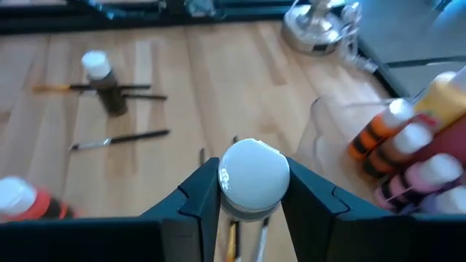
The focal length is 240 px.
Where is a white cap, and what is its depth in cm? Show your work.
Position in the image: (18, 193)
Edge pixels: (18, 177), (18, 214)
Apparent span = 214 - 177 = 37 px
Actual span ≈ 3.0 cm
Distance from the camera = focal length * actual span / apparent span = 240 * 3.0 / 37 = 19.5 cm
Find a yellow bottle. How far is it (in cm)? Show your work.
Position in the image: (440, 108)
Edge pixels: (433, 80), (460, 116)
Apparent span = sqrt((460 - 433)^2 + (116 - 80)^2) = 45 px
Actual span ≈ 4.6 cm
Distance from the camera = focal length * actual span / apparent span = 240 * 4.6 / 45 = 24.5 cm
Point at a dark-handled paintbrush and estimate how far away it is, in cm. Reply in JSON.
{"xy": [120, 139], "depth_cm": 33.4}
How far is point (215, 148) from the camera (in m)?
0.342
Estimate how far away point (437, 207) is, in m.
0.231
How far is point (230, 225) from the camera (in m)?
0.282
